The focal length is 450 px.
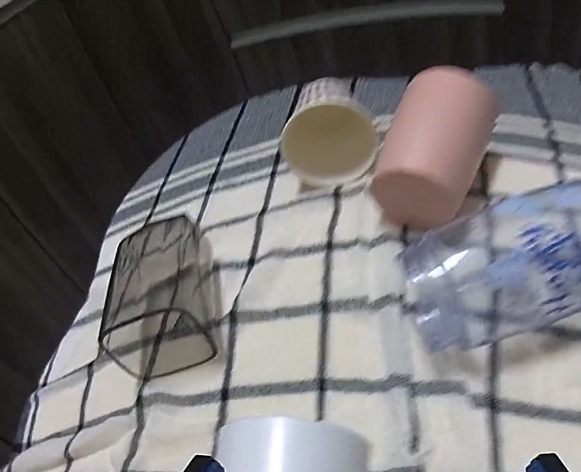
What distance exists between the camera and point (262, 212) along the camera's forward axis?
365mm

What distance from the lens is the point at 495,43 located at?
83.6 centimetres

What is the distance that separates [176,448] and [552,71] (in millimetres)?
492

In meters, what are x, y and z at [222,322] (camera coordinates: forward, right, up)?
(0.296, -0.046, -0.055)

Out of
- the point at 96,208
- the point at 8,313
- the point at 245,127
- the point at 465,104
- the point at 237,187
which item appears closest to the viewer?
the point at 465,104

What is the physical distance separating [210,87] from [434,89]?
0.889 m

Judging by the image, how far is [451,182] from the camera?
26.3 centimetres

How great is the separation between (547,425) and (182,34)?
1067 mm

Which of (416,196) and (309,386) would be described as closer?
(309,386)

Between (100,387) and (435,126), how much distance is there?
0.288 meters

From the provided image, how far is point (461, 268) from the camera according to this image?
0.196 meters

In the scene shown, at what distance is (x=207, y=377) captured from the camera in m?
0.269

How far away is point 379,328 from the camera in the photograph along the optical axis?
253mm

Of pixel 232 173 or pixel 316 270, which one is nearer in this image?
pixel 316 270

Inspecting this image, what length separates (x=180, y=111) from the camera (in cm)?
115.8

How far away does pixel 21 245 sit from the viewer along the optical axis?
34.09 inches

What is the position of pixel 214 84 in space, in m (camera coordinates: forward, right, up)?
(1.081, -0.196, 0.381)
